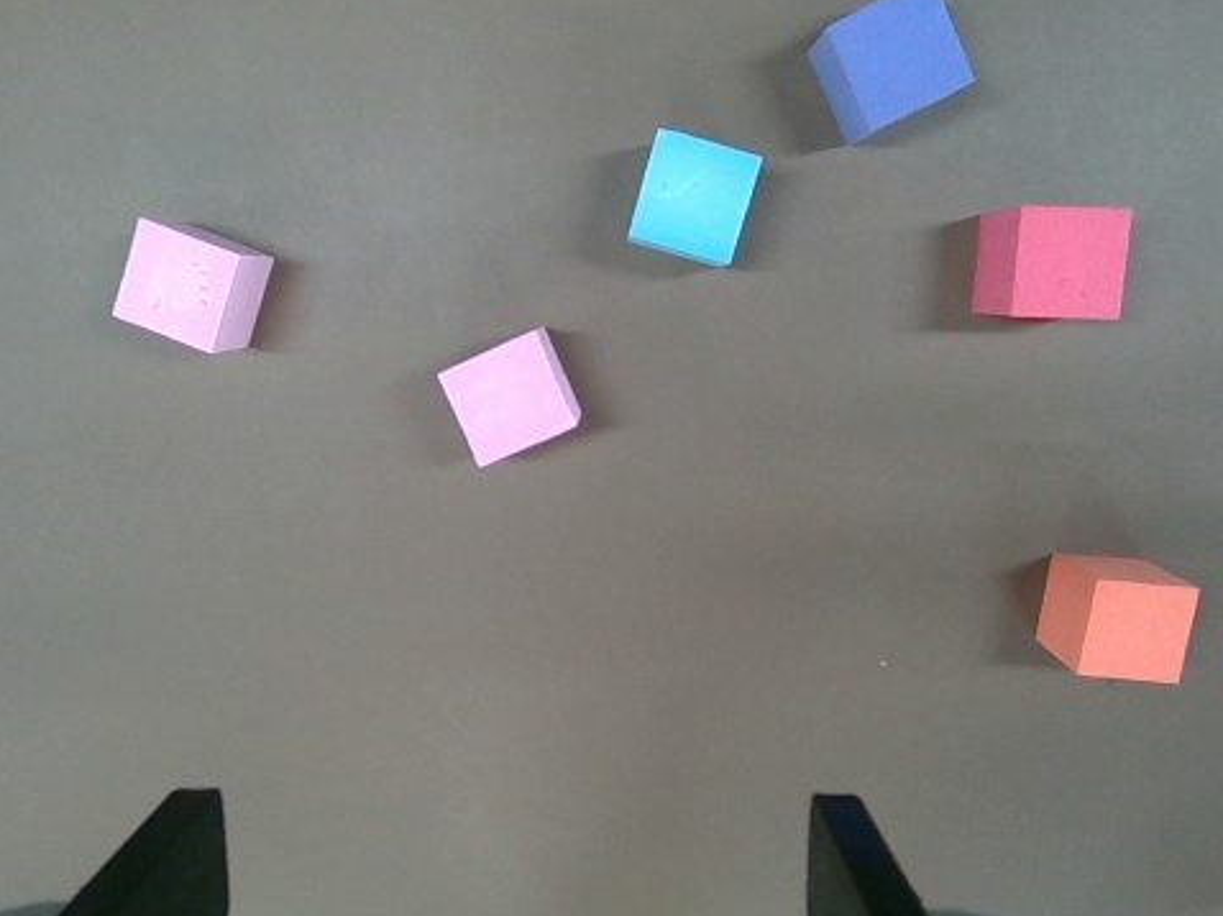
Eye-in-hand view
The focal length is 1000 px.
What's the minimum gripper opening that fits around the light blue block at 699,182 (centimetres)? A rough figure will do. My estimate is 6 cm.
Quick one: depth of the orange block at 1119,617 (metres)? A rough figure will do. 0.57 m, roughly.
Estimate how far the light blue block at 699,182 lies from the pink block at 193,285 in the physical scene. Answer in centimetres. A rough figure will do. About 29 cm, straight-line.
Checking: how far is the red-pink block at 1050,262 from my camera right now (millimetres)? Around 542 mm.
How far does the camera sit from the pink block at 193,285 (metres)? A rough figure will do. That's 0.57 m.
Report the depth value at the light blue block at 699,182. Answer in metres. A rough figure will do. Close to 0.54 m.
